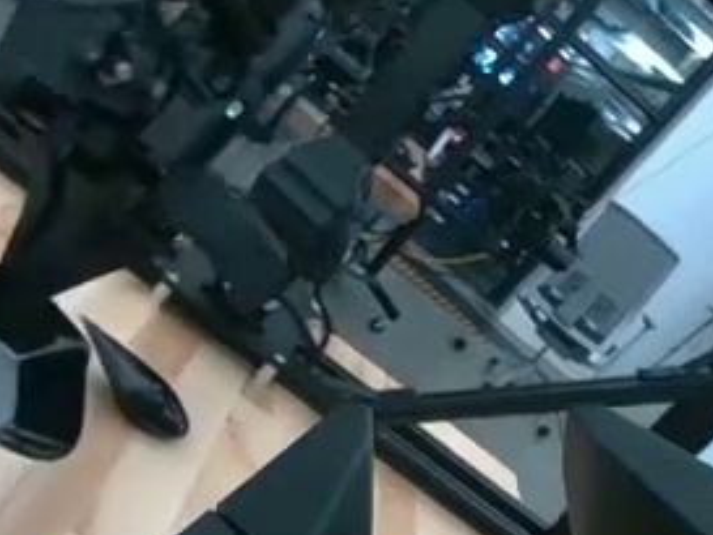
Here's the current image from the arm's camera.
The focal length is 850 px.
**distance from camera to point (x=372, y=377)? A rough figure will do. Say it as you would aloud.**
eighty-one centimetres

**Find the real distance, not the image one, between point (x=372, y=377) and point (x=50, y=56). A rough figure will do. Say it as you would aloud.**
fifty-one centimetres

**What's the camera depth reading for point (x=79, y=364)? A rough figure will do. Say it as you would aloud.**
forty-three centimetres

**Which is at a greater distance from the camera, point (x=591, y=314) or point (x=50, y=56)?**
point (x=591, y=314)

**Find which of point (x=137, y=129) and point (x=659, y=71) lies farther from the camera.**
point (x=659, y=71)

